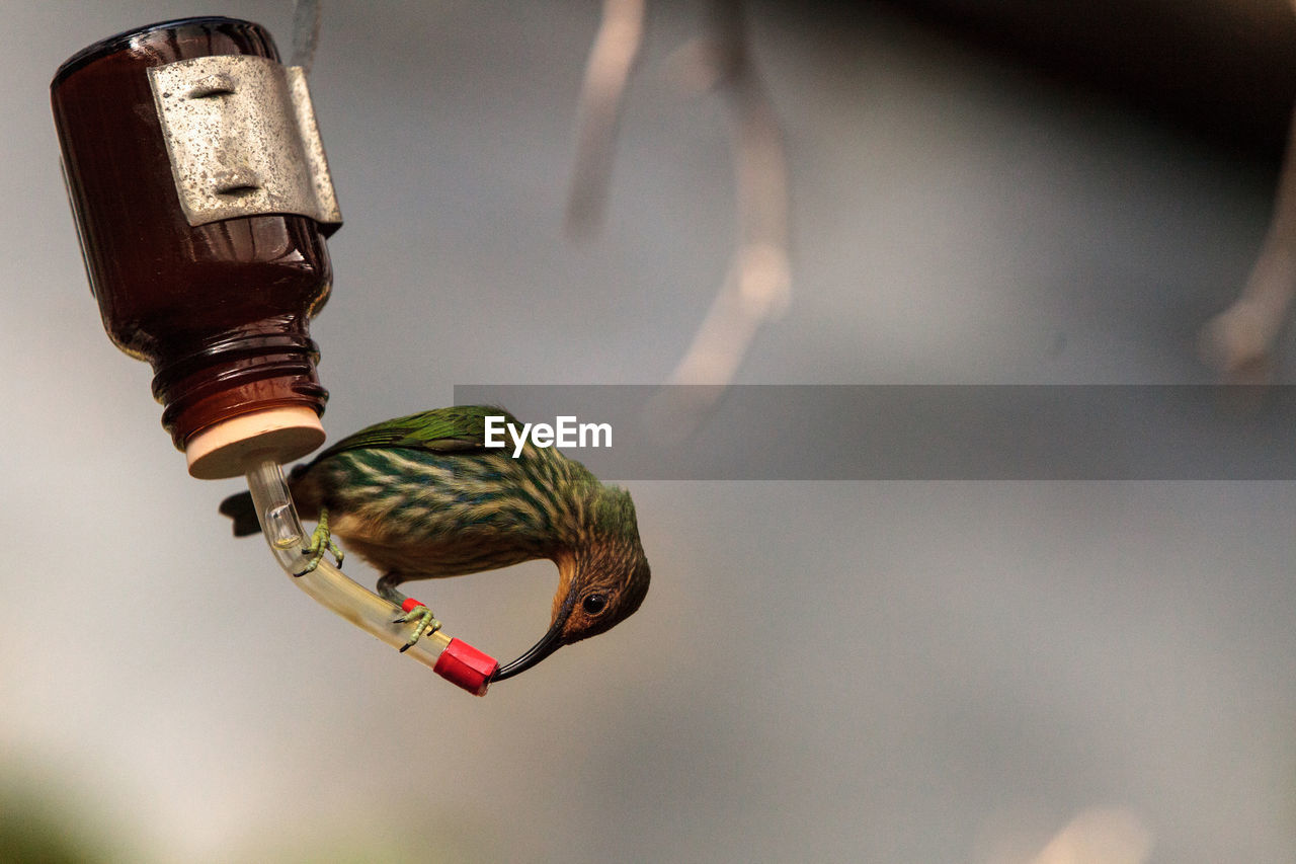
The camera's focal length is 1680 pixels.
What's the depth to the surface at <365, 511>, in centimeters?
about 35.5 centimeters
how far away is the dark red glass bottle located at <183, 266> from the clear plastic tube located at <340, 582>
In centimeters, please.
about 6.9 centimeters
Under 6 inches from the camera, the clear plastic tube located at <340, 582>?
no
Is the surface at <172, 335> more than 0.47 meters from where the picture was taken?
no
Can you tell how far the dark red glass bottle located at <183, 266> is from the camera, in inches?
about 12.6 inches
